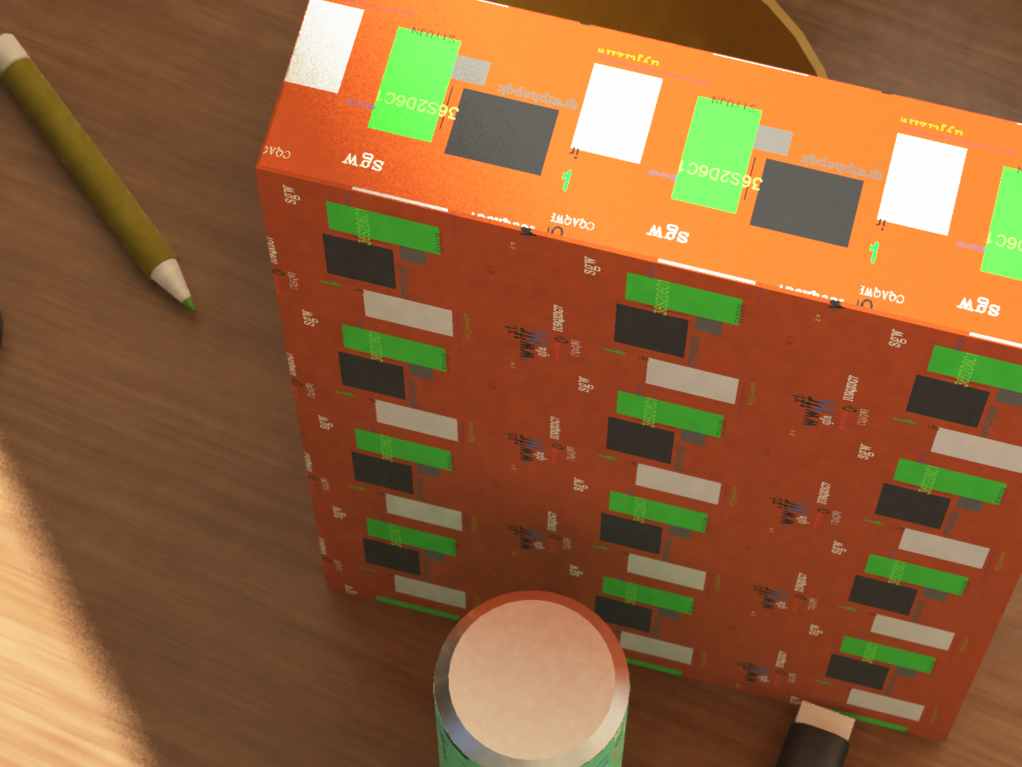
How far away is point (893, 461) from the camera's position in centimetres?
79.4

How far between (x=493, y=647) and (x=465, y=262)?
151 millimetres

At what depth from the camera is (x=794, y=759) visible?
0.976 metres

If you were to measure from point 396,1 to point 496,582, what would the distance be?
0.860 ft

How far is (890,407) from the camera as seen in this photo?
30.07 inches

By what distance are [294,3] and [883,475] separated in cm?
36.6

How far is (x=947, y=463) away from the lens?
786 mm

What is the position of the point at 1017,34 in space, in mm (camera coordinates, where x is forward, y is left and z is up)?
(1086, -172, 119)

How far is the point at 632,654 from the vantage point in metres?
0.991

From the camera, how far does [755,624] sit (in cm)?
93.5

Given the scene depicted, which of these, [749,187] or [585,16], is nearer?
[749,187]

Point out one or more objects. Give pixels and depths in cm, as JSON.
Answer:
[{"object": "marker", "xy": [91, 170], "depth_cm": 105.4}]

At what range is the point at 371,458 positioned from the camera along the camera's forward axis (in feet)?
2.919

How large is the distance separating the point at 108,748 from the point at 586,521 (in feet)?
0.630

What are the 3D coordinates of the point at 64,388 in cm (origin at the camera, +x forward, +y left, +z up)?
(103.7, 14.5, -0.2)

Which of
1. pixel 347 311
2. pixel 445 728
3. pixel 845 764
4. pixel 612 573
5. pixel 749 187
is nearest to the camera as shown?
pixel 749 187

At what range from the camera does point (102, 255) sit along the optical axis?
1.055 metres

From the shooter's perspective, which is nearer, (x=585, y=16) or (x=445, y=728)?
(x=445, y=728)
